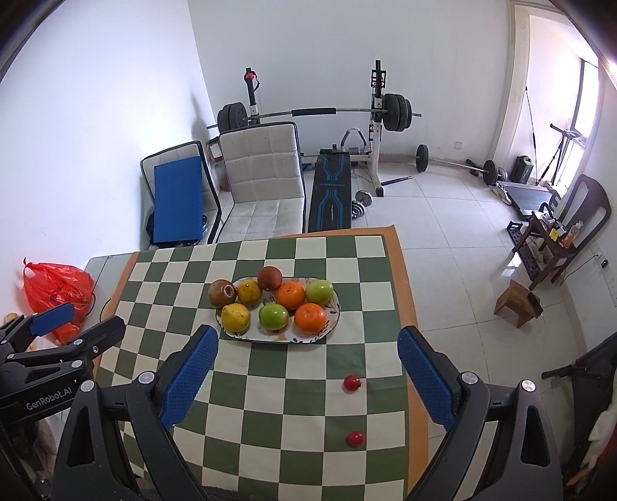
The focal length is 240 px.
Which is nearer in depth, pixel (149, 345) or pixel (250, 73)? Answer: pixel (149, 345)
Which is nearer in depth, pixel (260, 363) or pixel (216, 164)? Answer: pixel (260, 363)
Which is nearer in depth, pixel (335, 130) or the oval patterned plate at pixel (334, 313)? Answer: oval patterned plate at pixel (334, 313)
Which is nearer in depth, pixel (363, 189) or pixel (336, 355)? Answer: pixel (336, 355)
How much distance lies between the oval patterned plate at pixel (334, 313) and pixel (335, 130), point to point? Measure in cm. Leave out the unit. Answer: 198.9
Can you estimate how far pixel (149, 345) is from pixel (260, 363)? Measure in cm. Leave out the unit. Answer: 30.7
